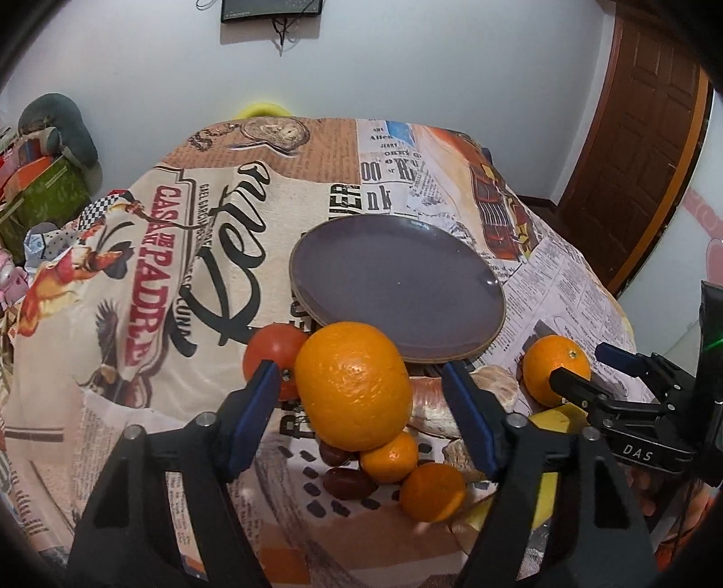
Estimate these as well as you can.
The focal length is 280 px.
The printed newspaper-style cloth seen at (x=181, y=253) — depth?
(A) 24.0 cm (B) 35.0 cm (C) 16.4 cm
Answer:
A
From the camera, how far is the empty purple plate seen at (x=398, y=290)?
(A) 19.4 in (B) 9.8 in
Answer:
B
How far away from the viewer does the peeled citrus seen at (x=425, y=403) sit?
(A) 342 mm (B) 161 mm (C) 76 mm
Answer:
B
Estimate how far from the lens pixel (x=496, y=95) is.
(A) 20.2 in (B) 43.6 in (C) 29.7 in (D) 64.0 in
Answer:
B
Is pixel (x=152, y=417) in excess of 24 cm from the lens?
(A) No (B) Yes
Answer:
A
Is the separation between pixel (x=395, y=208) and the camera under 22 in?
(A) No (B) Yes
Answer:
B
